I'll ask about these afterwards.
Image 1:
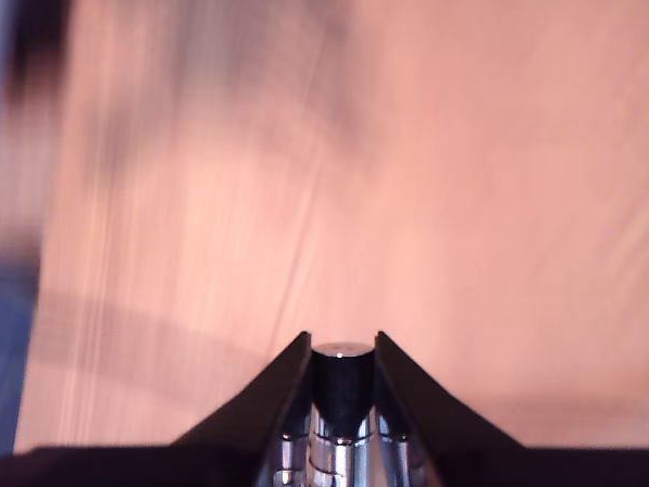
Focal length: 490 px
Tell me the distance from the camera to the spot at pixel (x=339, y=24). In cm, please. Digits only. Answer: 26.5
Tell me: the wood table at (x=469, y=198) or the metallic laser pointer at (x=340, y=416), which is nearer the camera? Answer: metallic laser pointer
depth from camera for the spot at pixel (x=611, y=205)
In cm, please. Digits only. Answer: 24.9
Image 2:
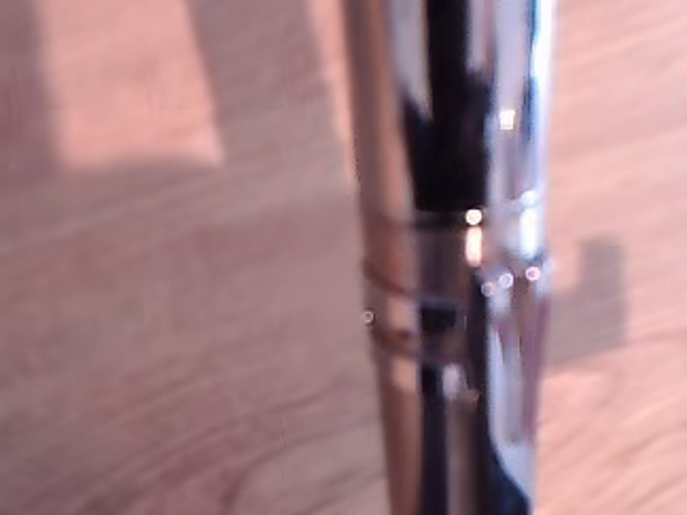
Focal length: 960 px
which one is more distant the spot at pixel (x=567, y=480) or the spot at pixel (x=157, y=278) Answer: spot at pixel (x=567, y=480)
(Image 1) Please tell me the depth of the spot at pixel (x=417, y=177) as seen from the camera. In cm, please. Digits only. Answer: 24.9
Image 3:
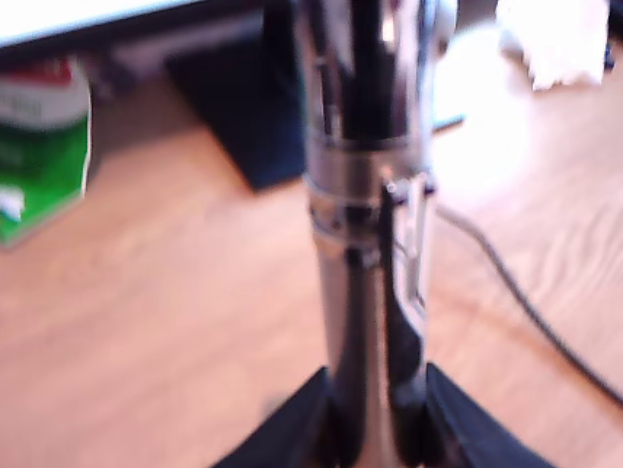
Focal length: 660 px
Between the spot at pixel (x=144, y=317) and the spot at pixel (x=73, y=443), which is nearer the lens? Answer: spot at pixel (x=73, y=443)
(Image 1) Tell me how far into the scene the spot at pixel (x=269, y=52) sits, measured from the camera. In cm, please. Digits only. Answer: 26.2
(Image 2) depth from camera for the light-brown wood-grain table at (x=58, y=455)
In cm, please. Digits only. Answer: 14.0
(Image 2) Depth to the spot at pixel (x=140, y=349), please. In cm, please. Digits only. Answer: 14.3
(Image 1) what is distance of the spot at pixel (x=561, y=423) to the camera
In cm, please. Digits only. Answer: 22.3
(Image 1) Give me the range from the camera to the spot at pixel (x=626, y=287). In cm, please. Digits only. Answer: 24.0
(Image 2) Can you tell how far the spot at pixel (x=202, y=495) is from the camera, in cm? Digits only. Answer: 14.8
